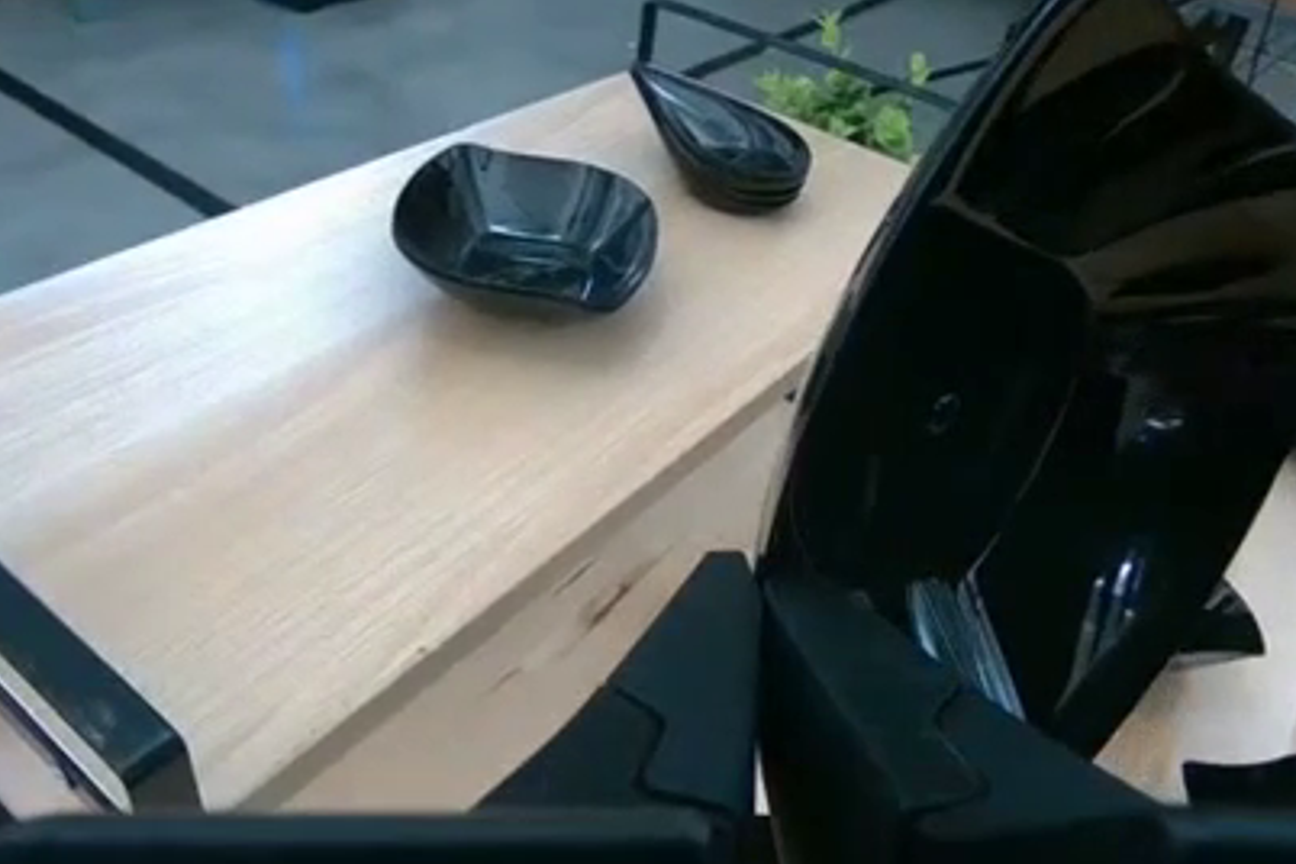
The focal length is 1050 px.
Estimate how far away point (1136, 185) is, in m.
0.12
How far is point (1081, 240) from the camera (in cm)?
12.4
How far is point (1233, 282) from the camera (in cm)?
13.2
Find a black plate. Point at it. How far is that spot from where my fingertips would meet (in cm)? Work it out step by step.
Where the fingertips would meet: at (758, 609), depth ≈ 11.0 cm
Black plate: at (520, 227), depth ≈ 36.0 cm
Ahead = object depth − fingertip depth = 36.0 − 11.0 = 25.0 cm
Right of the fingertips ≈ -5.8 cm
Down from the fingertips ≈ -8.8 cm
Total distance = √(ahead² + right² + down²) = √(25.0² + (-5.8)² + (-8.8)²) = 27.1 cm
